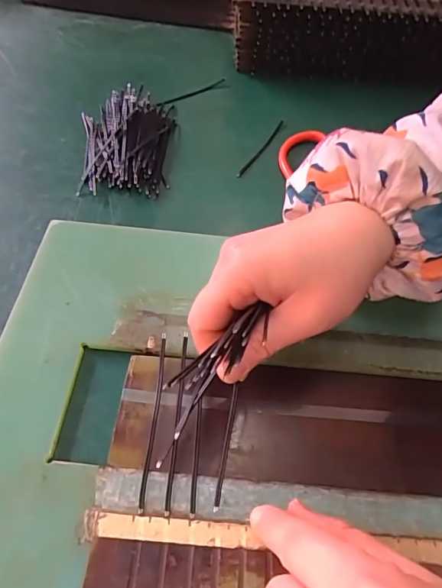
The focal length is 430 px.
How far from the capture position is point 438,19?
418 millimetres

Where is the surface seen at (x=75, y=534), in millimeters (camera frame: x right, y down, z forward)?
(-69, 114, 206)

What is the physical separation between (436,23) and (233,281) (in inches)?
15.18

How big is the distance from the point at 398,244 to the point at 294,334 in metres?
0.076

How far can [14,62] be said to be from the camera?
0.466 metres

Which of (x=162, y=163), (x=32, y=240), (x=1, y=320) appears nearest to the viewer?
(x=1, y=320)

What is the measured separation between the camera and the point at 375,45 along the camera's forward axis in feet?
1.430

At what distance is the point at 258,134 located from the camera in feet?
1.378

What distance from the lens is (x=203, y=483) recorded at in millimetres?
223

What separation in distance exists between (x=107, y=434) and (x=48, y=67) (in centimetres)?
40.3

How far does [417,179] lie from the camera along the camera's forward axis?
0.212m

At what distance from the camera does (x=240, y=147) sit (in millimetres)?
401

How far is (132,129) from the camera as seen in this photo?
37.4cm

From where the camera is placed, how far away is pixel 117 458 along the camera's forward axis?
0.748ft

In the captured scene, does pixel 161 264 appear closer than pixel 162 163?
Yes

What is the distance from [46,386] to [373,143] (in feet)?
0.726

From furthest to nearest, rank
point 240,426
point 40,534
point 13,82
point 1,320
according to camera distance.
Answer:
point 13,82 → point 1,320 → point 240,426 → point 40,534

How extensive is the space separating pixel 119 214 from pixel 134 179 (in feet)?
0.109

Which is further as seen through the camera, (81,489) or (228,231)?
(228,231)

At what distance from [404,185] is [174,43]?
407mm

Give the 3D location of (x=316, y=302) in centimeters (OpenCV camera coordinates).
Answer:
(4.8, 0.4, 21.5)

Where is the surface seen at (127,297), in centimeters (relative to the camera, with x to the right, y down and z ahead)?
(-6.2, 0.2, 28.7)

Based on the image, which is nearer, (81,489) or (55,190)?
(81,489)
